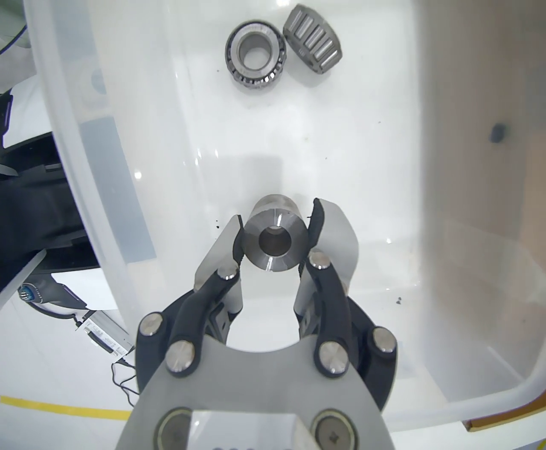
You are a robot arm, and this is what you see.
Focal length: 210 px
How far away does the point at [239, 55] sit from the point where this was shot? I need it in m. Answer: Roughly 0.12 metres from the viewpoint.
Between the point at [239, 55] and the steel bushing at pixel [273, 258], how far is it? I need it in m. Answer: Best guess: 0.13 metres.
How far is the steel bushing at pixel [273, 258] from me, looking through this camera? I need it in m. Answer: Around 0.11 metres.
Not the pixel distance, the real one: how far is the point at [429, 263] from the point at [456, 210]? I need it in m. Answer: Close to 0.05 metres.
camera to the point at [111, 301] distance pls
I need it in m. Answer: Approximately 0.47 metres.
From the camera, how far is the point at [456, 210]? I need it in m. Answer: Approximately 0.12 metres.
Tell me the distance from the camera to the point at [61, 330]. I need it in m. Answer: The depth is 0.92 metres.
